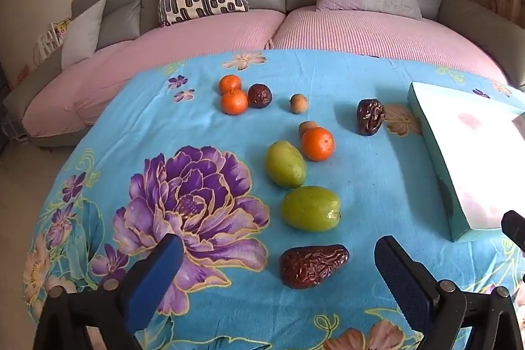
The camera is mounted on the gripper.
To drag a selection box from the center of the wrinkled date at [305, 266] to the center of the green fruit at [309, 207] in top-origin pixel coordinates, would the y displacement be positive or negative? negative
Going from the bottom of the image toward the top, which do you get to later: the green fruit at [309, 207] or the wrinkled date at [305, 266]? the green fruit
